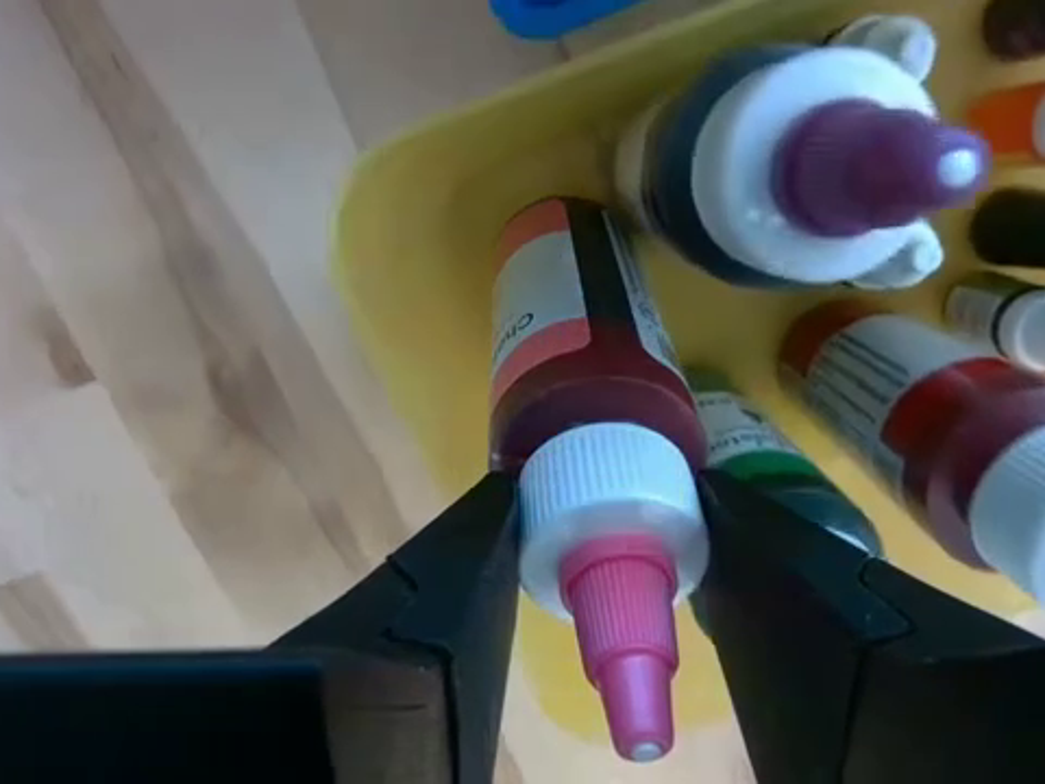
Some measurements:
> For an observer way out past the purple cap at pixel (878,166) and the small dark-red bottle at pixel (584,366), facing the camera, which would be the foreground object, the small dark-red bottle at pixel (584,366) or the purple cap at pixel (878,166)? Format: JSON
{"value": "the small dark-red bottle"}
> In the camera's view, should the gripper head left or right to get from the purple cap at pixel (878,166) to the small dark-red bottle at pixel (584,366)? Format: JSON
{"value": "left"}
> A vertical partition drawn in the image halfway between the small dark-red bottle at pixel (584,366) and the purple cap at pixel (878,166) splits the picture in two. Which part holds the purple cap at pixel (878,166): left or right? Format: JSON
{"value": "right"}
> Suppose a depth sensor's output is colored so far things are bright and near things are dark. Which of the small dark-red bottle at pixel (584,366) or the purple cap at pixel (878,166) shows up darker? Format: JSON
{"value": "the purple cap"}
